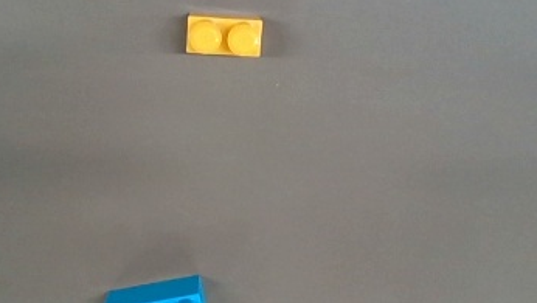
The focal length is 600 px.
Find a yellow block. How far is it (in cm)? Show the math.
Pixel: (213, 36)
Edge pixels: (186, 33), (260, 37)
Size in pixels = √((260 - 186)² + (37 - 33)²) = 74 px
Actual size ≈ 6.2 cm
Depth = focal length · actual size / size in pixels = 600 · 6.2 / 74 = 50.3 cm
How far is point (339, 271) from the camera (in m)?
0.600
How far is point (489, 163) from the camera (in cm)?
57.6
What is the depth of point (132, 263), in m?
0.591
